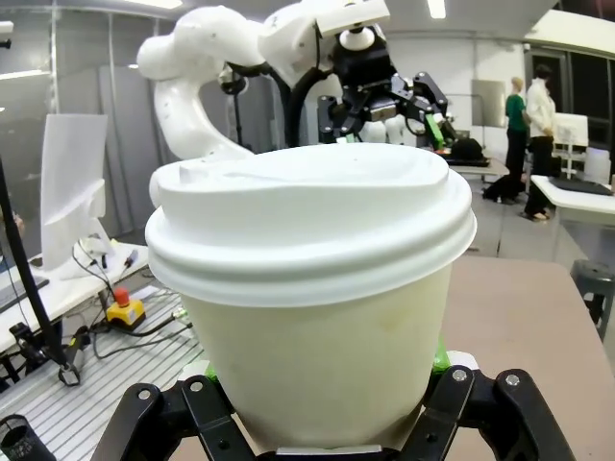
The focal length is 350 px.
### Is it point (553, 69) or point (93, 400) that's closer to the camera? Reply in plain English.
When point (553, 69) and point (93, 400) are compared by distance to the camera, the closer is point (93, 400).

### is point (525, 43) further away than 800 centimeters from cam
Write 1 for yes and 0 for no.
0

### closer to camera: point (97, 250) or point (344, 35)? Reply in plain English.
In this photo, of point (97, 250) and point (344, 35), the one closer to the camera is point (344, 35).

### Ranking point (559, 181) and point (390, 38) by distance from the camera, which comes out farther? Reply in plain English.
Comparing point (390, 38) and point (559, 181), the more distant object is point (390, 38).

